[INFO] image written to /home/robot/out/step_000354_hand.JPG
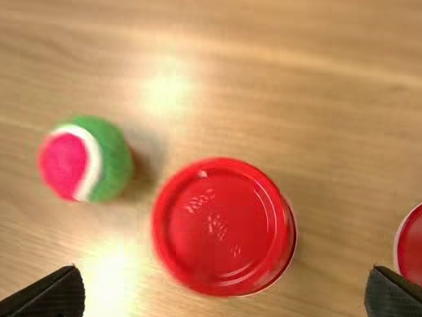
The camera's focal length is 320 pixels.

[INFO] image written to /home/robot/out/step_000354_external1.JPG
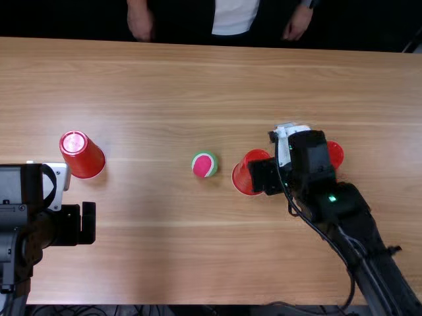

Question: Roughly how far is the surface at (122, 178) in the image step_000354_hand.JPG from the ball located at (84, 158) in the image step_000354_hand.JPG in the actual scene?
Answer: About 3.3cm apart.

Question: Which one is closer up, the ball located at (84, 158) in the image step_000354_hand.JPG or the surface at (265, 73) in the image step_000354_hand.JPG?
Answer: That would be the ball located at (84, 158) in the image step_000354_hand.JPG.

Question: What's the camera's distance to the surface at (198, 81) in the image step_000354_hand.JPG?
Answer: 28.4cm.

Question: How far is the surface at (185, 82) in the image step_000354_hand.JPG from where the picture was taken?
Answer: Looks like 28.6cm.

